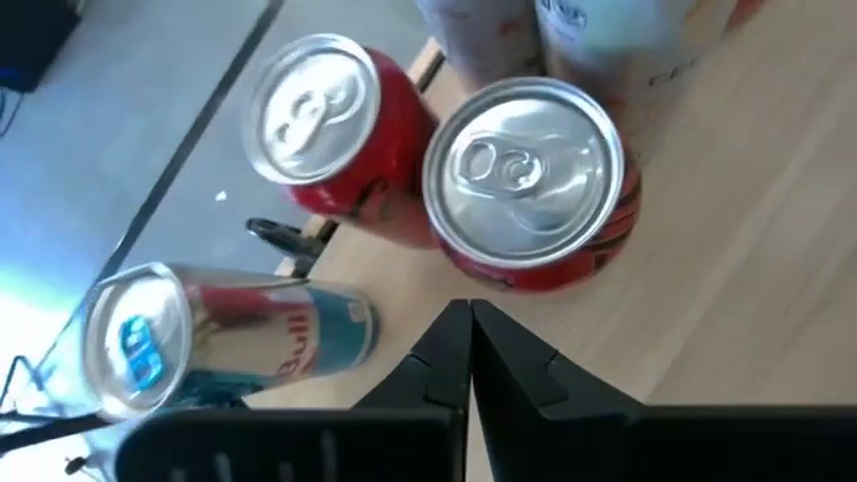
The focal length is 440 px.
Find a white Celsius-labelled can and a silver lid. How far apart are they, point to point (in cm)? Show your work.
White Celsius-labelled can: at (484, 28), depth ≈ 16.4 cm
Silver lid: at (525, 161), depth ≈ 11.4 cm
Difference in the image plane ≈ 6.0 cm
Depth difference = 16.4 − 11.4 = 5.0 cm
Total distance = √(difference in the image plane² + depth difference²) = √(6.0² + 5.0²) = 7.8 cm
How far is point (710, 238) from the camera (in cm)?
20.6
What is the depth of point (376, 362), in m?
0.25
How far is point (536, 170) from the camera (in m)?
0.11
